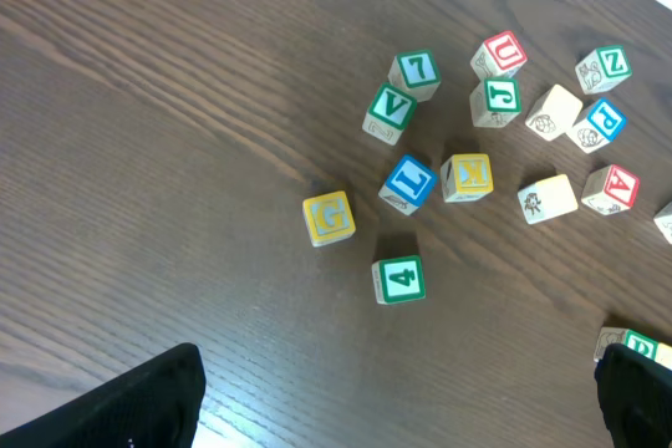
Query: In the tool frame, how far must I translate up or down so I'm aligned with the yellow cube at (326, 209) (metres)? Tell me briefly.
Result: You'd move 0.041 m down.
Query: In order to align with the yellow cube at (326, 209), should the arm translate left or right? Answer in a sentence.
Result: To reach the yellow cube at (326, 209), the hand has to go left.
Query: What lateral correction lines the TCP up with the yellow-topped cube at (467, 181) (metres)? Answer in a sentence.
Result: To be in line with the yellow-topped cube at (467, 181), the fingertips should slide 0.052 m to the right.
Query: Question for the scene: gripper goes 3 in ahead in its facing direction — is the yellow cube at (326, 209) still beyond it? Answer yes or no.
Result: Yes.
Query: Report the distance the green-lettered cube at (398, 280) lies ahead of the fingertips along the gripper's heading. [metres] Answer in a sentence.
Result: The approach depth from the fingertips to the green-lettered cube at (398, 280) is about 0.164 m.
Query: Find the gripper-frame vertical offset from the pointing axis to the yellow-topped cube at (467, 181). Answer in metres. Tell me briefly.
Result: Move the gripper 0.032 m down.
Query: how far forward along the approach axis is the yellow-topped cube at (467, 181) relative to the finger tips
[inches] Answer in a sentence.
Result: Counting only the direction the gripper points, the yellow-topped cube at (467, 181) is ahead of the jaw tips by 8.5 in.
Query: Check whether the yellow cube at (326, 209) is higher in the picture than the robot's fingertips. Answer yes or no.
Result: Yes.
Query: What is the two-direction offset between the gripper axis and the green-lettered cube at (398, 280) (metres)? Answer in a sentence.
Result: It's 0.001 m to the right and 0.086 m down in the gripper's frame.
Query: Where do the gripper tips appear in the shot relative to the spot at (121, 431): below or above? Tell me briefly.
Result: The gripper tips appear above the spot at (121, 431) in the shot.
